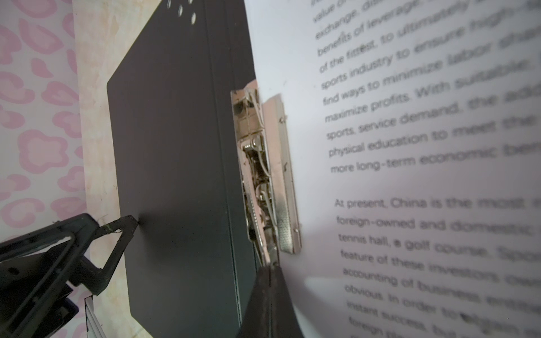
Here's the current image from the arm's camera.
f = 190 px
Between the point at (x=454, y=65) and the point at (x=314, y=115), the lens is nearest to the point at (x=454, y=65).
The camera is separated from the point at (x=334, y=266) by 8.3 cm.
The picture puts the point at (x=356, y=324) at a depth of 7.8 cm.
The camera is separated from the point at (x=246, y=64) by 10.9 cm.
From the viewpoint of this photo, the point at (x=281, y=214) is 9.6 cm away.
